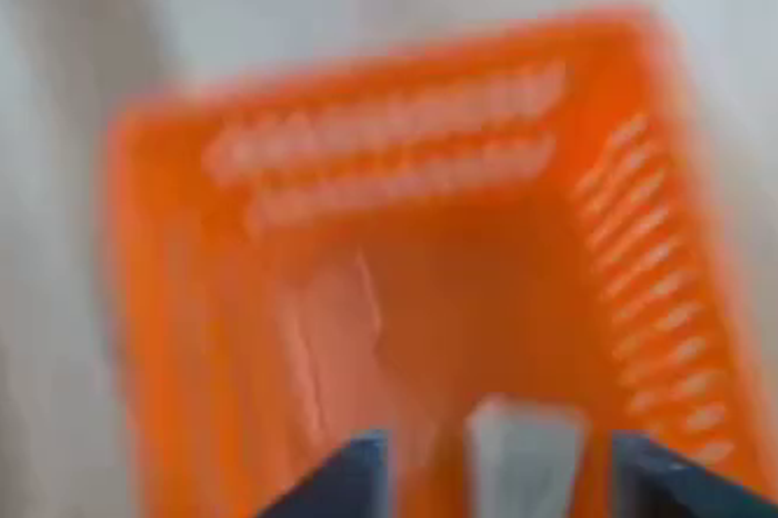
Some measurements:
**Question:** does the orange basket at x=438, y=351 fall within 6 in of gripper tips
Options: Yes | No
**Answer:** Yes

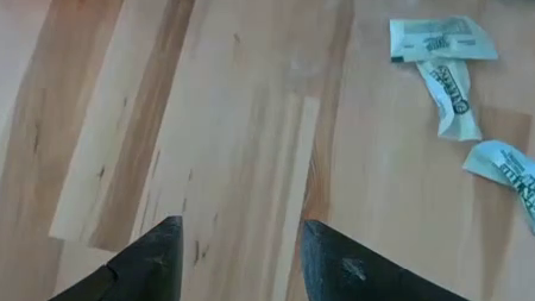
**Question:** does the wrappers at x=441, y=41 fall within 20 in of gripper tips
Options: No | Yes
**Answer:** Yes

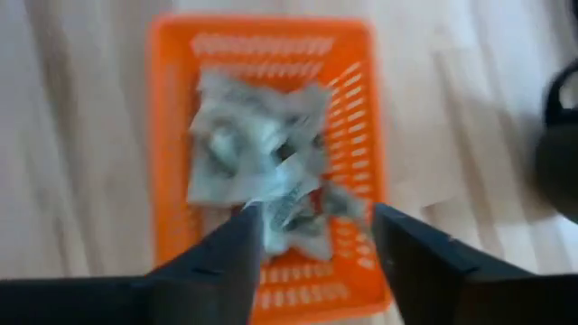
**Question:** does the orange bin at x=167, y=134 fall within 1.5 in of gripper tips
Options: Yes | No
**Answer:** No

